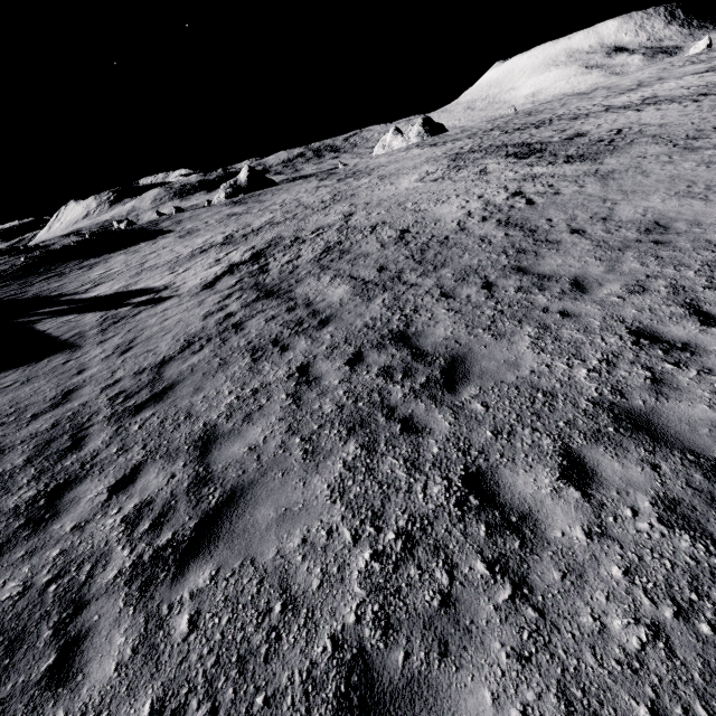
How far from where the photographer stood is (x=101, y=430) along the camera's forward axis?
21.4 feet

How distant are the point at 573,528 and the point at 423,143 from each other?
8181 centimetres

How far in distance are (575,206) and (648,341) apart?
361 inches

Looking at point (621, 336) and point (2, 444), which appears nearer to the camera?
point (621, 336)

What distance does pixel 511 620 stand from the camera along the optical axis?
2766mm

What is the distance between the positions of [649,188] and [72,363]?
19.1m

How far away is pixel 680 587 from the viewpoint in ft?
9.00

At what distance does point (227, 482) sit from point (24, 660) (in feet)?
7.31

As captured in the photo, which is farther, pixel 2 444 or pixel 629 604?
pixel 2 444

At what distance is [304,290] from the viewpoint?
38.9 ft

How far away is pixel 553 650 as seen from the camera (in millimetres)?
2557

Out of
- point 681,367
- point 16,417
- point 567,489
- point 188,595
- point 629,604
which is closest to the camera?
point 629,604

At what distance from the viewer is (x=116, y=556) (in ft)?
13.1

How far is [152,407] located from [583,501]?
23.1 feet

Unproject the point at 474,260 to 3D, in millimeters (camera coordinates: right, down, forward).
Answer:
(3444, -2884, 10547)

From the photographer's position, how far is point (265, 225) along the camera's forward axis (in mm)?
28047

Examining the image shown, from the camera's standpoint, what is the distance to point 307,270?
14.0m

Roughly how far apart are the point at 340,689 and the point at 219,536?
200 cm

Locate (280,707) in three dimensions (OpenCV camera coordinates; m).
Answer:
(-0.56, 2.51, 2.57)

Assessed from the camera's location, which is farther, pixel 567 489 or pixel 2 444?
pixel 2 444

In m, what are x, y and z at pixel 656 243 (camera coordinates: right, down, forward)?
(7.10, -2.73, 8.53)

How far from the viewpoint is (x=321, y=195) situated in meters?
36.9

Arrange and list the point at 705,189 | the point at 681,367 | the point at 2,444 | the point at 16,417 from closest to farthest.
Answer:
1. the point at 681,367
2. the point at 2,444
3. the point at 16,417
4. the point at 705,189
